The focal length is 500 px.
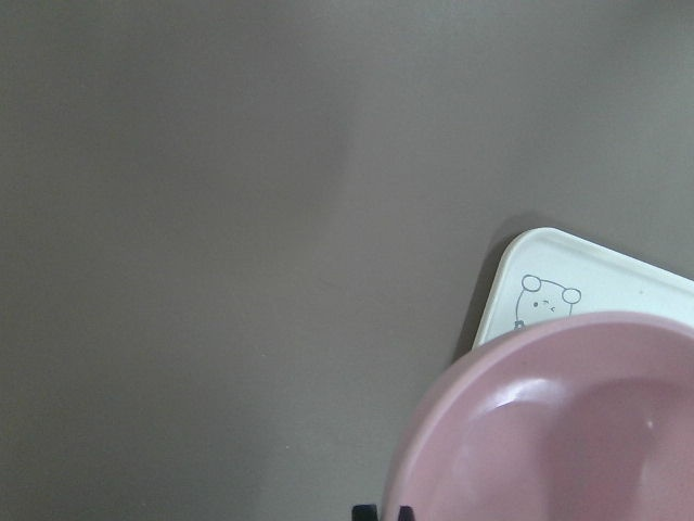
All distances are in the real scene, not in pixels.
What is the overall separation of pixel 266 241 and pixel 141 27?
130 mm

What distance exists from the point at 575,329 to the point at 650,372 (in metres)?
0.041

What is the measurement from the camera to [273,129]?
29.3 centimetres

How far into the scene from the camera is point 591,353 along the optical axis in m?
0.205

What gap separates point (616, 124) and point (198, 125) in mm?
306

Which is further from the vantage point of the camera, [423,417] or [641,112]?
[641,112]

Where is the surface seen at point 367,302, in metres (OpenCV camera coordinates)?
(0.013, 0.025, 0.330)

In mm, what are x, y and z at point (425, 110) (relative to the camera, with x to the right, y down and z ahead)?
(50, -99, 325)

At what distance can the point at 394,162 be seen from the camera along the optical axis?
323 millimetres

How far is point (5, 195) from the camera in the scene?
251 millimetres

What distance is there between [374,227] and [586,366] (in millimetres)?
156

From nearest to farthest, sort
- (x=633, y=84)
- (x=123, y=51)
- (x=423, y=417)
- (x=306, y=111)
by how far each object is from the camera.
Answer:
(x=423, y=417) → (x=123, y=51) → (x=306, y=111) → (x=633, y=84)

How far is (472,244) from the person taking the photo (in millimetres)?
352

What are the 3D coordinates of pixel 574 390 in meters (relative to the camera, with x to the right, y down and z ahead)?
(0.096, 0.053, 0.213)

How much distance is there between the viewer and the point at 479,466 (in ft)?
0.688

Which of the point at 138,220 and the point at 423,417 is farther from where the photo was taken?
the point at 138,220

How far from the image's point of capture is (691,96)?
407 mm

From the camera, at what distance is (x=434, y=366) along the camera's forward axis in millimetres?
356

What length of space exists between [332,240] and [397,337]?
0.269ft

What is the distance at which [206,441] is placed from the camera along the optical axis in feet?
1.001

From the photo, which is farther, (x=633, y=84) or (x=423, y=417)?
(x=633, y=84)

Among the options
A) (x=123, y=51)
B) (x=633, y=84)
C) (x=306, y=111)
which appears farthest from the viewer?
(x=633, y=84)

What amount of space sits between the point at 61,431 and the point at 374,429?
0.190 metres
